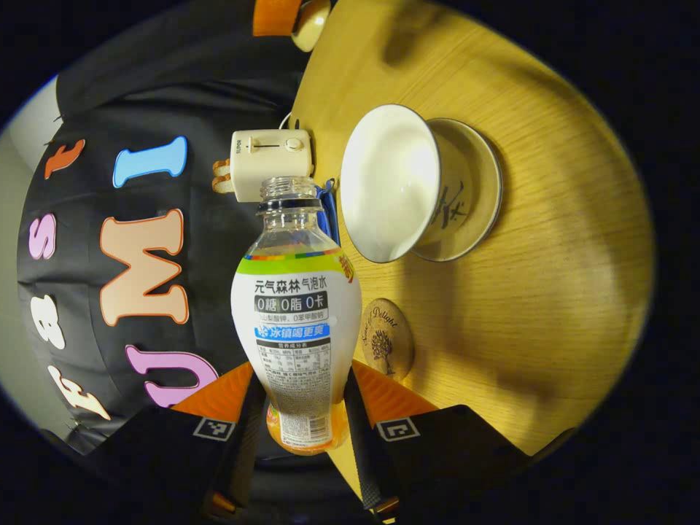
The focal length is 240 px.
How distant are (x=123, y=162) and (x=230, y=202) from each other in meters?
0.50

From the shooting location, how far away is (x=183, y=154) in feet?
1.81

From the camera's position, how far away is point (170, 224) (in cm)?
51.4

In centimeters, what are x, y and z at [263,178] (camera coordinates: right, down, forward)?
(-14.6, -17.1, 36.7)

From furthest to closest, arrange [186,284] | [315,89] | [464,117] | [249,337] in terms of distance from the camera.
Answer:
[186,284] → [315,89] → [464,117] → [249,337]

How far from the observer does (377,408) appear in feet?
0.27

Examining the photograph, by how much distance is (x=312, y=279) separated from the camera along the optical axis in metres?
0.08

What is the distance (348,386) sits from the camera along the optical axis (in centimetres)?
10.6

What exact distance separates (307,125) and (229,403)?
0.56 m

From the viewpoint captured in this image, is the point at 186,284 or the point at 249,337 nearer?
the point at 249,337

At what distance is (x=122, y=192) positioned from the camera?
1.500 ft

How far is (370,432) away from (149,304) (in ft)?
2.19

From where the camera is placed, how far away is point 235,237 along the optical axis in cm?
58.6

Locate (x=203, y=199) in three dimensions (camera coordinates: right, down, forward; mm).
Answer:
(-428, -221, 571)

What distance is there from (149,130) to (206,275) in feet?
2.37

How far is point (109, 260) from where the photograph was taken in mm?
409

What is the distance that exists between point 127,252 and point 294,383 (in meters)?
0.71

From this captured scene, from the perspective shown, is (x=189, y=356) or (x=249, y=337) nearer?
(x=249, y=337)

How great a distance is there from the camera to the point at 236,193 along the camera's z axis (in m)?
0.41

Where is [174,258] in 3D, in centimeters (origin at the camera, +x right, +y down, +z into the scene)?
(-47.3, -1.5, 50.5)

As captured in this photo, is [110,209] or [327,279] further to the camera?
[110,209]

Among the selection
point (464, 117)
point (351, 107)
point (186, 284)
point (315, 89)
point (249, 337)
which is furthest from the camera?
point (186, 284)

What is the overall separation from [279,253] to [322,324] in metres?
0.04
